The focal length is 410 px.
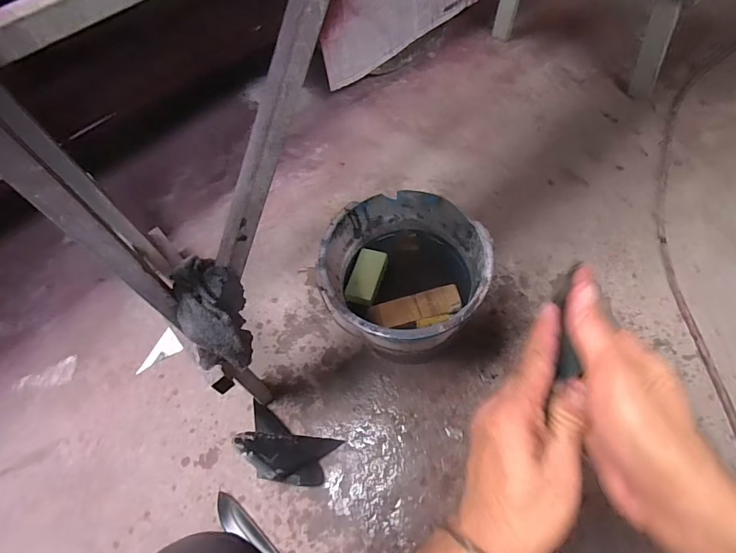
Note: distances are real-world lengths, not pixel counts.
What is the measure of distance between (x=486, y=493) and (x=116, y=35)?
127.7 centimetres

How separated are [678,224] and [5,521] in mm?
1396

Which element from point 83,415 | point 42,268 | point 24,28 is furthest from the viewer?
point 42,268

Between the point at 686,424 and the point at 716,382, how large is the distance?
65.2cm

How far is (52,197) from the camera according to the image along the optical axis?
0.33 meters

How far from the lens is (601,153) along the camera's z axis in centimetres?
98.8

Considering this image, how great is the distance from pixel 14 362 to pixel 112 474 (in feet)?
1.27

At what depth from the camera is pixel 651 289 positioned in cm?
79.6

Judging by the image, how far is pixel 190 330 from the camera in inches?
18.87

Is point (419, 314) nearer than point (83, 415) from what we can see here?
Yes

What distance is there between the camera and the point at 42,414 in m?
0.81

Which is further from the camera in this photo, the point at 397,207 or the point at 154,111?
the point at 154,111

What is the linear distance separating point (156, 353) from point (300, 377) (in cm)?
31.8

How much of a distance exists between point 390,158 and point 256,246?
42.0cm

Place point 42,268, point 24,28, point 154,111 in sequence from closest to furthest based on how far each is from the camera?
point 24,28
point 42,268
point 154,111

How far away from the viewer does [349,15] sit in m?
1.01

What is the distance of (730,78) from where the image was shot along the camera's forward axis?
3.572 feet

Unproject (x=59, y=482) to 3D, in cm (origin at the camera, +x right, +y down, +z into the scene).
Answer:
(-55.7, 37.1, 74.1)

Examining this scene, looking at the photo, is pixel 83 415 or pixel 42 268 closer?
pixel 83 415

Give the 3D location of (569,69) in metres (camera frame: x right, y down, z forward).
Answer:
(0.565, -0.581, 1.152)

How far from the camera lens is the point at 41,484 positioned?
73.8 cm

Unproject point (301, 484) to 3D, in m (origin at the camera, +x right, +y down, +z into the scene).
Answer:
(-0.110, 0.346, 0.683)

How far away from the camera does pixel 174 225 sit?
1.08 m
